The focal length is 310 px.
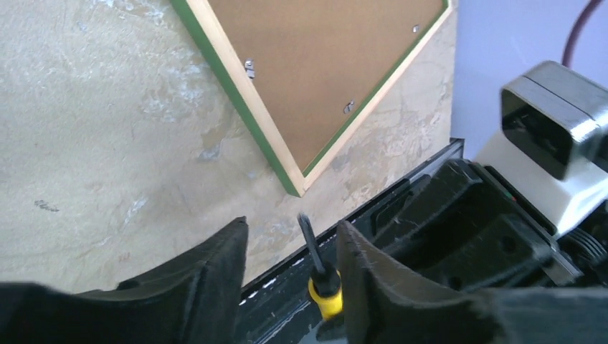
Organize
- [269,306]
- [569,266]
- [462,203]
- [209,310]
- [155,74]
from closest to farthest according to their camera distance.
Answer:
[209,310] → [569,266] → [462,203] → [155,74] → [269,306]

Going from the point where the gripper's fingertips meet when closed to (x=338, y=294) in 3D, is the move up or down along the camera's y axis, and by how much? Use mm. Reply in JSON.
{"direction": "down", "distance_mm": 36}

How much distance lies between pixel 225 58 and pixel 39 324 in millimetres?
221

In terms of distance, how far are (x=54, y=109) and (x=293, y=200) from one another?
8.59 inches

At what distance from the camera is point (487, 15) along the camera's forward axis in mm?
610

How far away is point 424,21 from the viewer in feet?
1.519

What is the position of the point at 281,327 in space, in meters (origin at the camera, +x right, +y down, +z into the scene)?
(-0.033, 0.181, 0.362)

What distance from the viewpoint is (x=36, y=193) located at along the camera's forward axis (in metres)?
0.176

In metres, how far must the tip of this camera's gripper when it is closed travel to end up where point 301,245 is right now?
0.221

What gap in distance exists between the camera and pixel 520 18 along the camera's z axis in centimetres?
57.7

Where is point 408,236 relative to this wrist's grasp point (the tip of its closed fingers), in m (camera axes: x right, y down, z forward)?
(0.065, 0.011, 0.028)

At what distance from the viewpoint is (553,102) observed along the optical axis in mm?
128

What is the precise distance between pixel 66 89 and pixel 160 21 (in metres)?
0.075

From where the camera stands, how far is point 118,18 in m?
0.190

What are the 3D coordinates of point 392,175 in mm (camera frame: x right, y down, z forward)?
(136, 2, 502)

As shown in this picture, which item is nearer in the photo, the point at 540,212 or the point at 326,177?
the point at 540,212

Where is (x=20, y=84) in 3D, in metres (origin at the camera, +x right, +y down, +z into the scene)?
(-0.155, -0.049, 0.164)

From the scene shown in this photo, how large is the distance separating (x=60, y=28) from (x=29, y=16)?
13 millimetres

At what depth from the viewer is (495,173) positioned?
6.70 inches

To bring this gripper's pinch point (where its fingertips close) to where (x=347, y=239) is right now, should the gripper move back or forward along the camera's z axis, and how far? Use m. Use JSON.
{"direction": "back", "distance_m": 0.034}

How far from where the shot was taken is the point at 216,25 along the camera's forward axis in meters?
0.219

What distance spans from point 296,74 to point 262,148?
3.05 inches

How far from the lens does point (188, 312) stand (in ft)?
0.233

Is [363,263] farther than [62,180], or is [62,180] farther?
[62,180]

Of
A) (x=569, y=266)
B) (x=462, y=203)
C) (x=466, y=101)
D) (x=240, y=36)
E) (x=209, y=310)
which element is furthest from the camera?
(x=466, y=101)

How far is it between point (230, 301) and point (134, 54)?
176mm

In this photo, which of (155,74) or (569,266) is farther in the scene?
(155,74)
